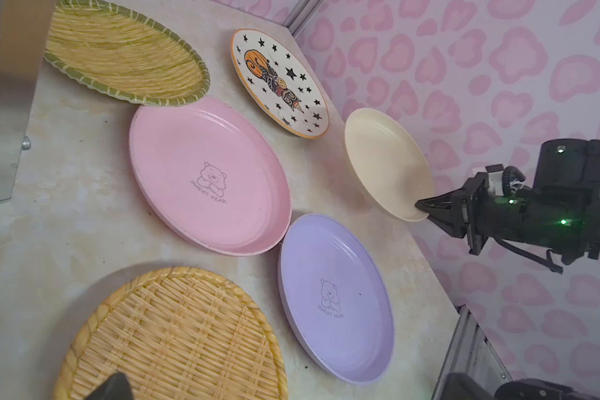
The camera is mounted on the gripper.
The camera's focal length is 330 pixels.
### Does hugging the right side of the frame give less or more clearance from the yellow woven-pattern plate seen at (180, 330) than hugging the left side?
More

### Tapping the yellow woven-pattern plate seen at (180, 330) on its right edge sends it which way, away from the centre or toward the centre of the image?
Away from the centre

